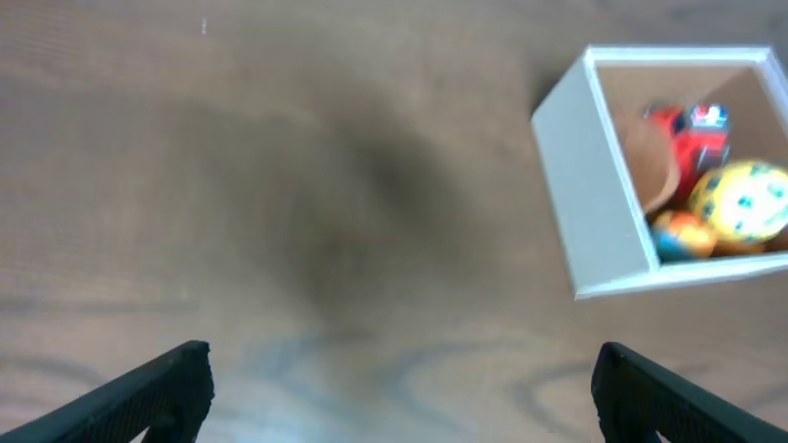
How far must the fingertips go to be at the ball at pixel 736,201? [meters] ~0.340 m
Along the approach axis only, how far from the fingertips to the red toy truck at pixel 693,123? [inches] ~11.3 in
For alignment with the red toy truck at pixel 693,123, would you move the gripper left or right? right
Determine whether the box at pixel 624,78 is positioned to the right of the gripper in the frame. yes
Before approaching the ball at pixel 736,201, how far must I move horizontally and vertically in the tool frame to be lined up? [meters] right 0.262 m, down 0.048 m
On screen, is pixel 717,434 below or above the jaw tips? below
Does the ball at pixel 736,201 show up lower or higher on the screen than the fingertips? higher
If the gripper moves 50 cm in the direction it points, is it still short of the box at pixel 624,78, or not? no
